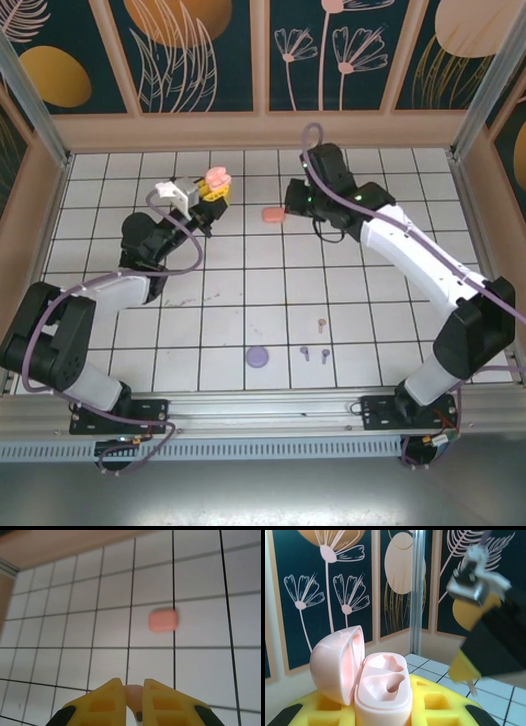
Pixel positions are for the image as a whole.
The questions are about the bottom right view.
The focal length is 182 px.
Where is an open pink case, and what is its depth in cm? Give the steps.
Location: (382, 686)
Endpoints: (325, 637), (408, 719)
Size in pixels = √((408 − 325)² + (719 − 637)²) = 117 px
Actual size ≈ 4.3 cm
Distance from the camera = focal length × actual size / size in pixels = 182 × 4.3 / 117 = 6.7 cm
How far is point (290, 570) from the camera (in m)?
0.433
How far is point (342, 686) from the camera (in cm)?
6.5
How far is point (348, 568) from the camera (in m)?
0.558
